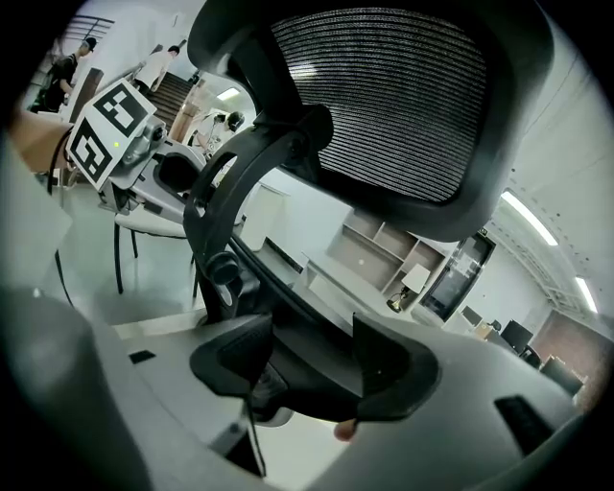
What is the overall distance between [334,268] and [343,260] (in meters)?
0.270

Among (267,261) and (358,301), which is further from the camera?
(267,261)

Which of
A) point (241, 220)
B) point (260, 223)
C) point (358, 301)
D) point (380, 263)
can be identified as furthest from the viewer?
point (241, 220)

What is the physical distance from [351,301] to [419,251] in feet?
2.268

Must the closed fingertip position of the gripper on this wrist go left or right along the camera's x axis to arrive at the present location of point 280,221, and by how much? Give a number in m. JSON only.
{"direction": "left", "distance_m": 0.366}

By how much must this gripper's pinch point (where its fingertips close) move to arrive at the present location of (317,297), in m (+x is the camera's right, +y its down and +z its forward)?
(0.076, 0.471, 1.276)

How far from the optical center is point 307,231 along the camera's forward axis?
62.86 inches

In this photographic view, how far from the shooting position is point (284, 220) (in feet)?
5.804

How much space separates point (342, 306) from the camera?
1301mm

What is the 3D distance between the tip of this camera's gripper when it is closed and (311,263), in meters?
0.976

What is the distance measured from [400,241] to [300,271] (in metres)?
1.094

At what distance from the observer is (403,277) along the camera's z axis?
3.468ft

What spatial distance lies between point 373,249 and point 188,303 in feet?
4.735

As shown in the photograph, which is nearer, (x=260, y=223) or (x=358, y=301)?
(x=358, y=301)

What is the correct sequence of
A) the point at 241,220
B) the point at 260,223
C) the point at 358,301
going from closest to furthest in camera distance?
the point at 358,301 < the point at 260,223 < the point at 241,220

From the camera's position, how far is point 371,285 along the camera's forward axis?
4.020 ft

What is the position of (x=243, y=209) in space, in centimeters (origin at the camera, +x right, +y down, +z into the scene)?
(-96.4, -50.9, 195.3)

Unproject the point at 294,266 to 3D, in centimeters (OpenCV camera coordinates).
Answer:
(-19.2, 25.6, 171.3)

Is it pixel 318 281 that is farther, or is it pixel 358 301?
pixel 318 281

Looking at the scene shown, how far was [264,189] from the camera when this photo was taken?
1371 millimetres

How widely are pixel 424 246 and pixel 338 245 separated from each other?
767mm

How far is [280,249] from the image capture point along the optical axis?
1.812 m

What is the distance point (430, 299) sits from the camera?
10.015 ft

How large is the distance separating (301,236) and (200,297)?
1.147 m

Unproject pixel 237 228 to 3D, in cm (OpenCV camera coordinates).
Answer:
(-101.6, -22.5, 189.9)

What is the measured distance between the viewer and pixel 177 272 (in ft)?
2.651

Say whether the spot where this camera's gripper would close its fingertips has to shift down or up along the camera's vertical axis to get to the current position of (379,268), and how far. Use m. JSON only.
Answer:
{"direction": "down", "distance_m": 0.154}
